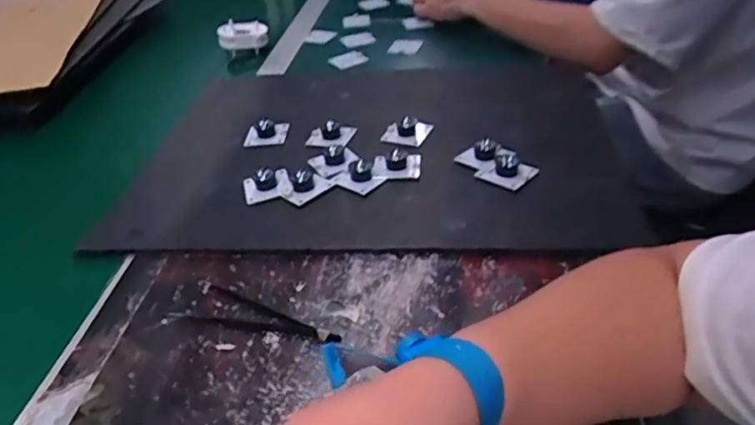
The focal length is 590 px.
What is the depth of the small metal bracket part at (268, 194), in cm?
55.4
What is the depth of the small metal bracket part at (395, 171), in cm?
56.5
